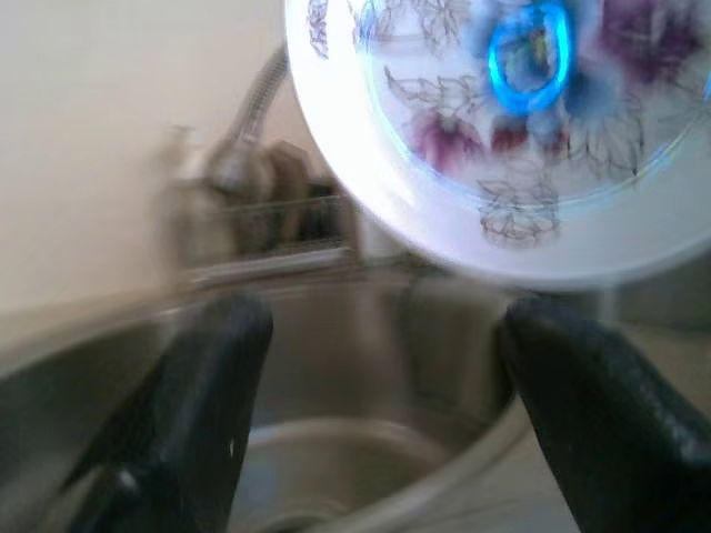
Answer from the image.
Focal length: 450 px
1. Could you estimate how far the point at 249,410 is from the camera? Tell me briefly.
3.5 inches or so.
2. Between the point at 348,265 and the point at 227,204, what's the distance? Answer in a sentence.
That's roughly 6.3 inches.
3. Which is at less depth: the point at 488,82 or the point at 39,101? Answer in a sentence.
It looks like the point at 488,82 is nearer.
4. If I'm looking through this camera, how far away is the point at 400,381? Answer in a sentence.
The camera is 18.6 inches from the point at 400,381.
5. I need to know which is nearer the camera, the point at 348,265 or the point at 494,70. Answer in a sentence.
The point at 494,70 is nearer the lens.
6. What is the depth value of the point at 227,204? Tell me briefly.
Somewhere near 20.4 inches.
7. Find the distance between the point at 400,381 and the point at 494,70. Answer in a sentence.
It comes to 13.7 inches.
